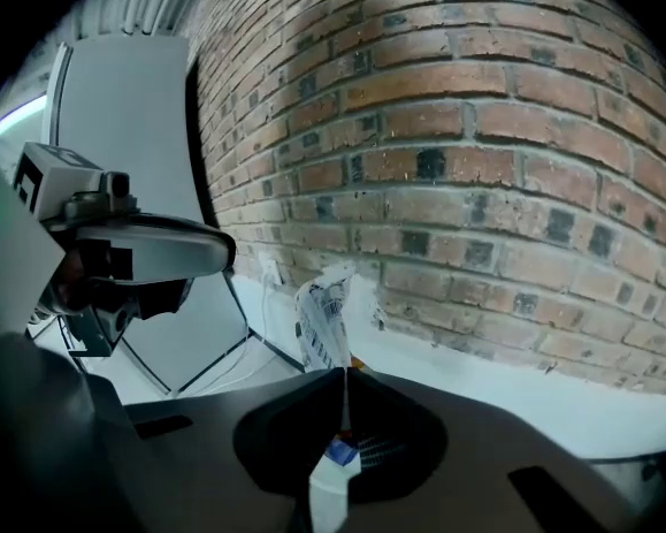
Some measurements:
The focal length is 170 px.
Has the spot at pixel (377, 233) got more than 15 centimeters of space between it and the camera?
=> Yes.
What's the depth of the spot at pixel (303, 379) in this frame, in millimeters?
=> 87 millimeters.
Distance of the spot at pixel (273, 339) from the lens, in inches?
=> 27.7 inches.
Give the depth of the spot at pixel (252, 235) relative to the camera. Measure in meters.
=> 0.546 meters.
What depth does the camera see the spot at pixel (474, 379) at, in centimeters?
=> 25.2 centimeters.
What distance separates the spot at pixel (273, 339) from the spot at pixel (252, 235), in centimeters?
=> 44.4 centimeters.
